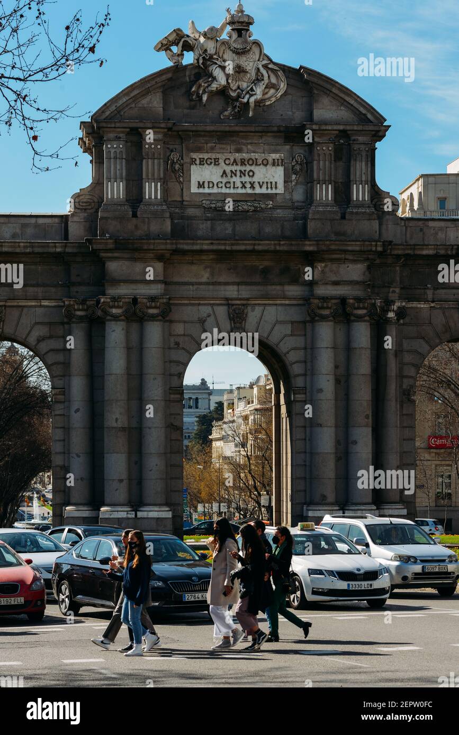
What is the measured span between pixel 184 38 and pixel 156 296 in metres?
8.30

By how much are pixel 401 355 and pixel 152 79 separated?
12.1m

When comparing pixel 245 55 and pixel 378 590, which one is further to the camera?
pixel 245 55

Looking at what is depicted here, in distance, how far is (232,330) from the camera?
40.0m

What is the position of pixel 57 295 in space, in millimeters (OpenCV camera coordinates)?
(-5531, -2313, 40281)

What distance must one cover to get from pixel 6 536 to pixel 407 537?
9.61 metres

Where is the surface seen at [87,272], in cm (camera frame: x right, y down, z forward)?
(-457, -305, 4012)

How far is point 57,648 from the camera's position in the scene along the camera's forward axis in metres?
19.3

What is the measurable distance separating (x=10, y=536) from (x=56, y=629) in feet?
25.6

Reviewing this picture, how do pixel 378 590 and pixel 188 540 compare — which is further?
pixel 188 540

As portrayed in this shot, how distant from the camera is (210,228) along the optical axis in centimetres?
3975

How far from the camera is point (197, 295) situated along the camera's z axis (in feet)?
131

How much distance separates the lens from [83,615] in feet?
83.5

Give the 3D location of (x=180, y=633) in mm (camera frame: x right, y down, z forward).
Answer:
(-855, 4622, 21703)

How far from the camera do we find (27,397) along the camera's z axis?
2680 inches

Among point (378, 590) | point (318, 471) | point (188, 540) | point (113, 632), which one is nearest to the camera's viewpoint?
point (113, 632)

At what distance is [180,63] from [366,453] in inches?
541

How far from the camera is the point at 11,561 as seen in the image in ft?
79.8

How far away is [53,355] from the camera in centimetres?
4031

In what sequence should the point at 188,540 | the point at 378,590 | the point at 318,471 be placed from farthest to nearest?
the point at 188,540 > the point at 318,471 > the point at 378,590

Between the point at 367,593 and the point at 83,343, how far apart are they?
17.0m

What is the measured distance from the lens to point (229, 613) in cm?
1970
